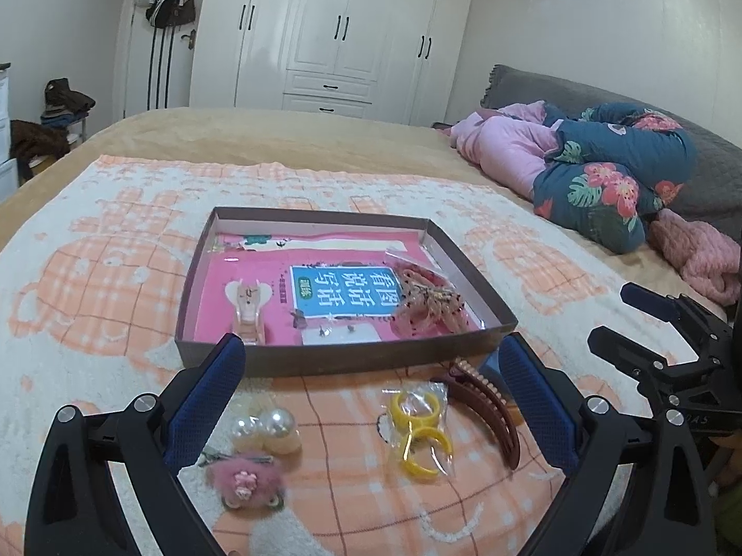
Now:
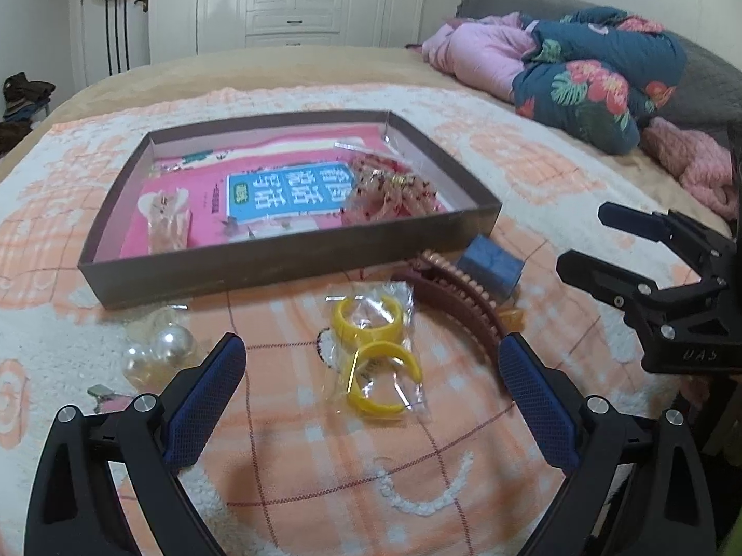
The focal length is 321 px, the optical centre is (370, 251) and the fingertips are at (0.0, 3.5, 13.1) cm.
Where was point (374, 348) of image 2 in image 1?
[421, 431]
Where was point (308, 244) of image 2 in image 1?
[371, 350]
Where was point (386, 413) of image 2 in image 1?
[427, 474]
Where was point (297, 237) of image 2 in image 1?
[364, 345]
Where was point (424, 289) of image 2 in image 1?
[455, 389]
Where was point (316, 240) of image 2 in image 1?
[377, 348]
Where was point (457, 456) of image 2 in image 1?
[473, 505]
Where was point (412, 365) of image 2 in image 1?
[446, 443]
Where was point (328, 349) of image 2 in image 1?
[385, 429]
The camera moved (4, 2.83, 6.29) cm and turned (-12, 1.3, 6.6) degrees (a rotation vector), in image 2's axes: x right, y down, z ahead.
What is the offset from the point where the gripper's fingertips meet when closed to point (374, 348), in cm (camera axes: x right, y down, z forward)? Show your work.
In image 1: (421, 431)
Lens distortion: too large to triangulate
Depth ≈ 14.9 cm
Right of the camera ≈ 0.2 cm
Down from the camera ≈ 4.7 cm
From the fingertips = (right, down, depth) - fingertips = (0.2, 4.7, 14.9) - (0.0, 3.5, 13.1) = (0.2, 1.2, 1.8) cm
Would closing now pinch that exact spot? maybe
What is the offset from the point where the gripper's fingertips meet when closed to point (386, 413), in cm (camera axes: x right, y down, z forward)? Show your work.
In image 1: (427, 474)
Lens distortion: too large to triangulate
Depth ≈ 13.1 cm
Right of the camera ≈ 0.7 cm
Down from the camera ≈ 7.3 cm
From the fingertips = (right, down, depth) - fingertips = (0.7, 7.3, 13.1) - (0.0, 3.5, 13.1) = (0.7, 3.8, 0.0) cm
Would closing now pinch that exact spot? no
